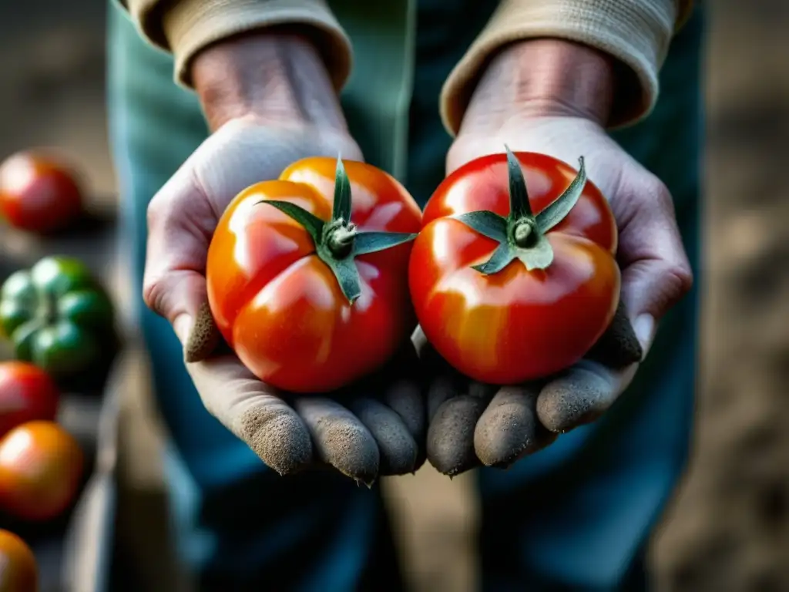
**Question:** Need depth of the ripe tomato seen at [315, 274] from the camera. Measure in cm.
**Answer:** 50.7

**Question:** the ripe tomato seen at [315, 274], width
Measure in cm.
**Answer:** 8.4

